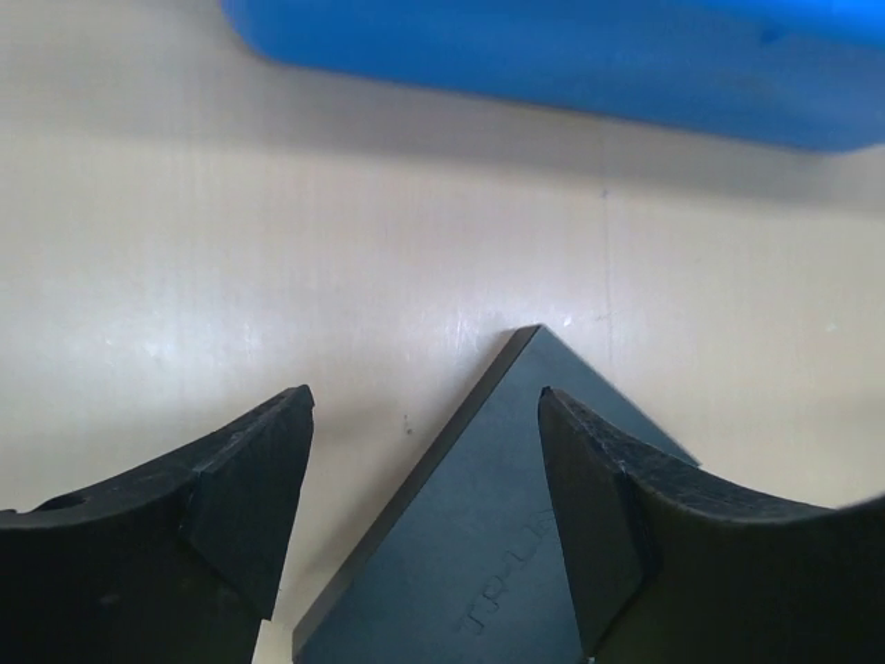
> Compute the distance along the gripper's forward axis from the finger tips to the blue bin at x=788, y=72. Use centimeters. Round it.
11 centimeters
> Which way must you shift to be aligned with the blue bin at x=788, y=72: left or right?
right
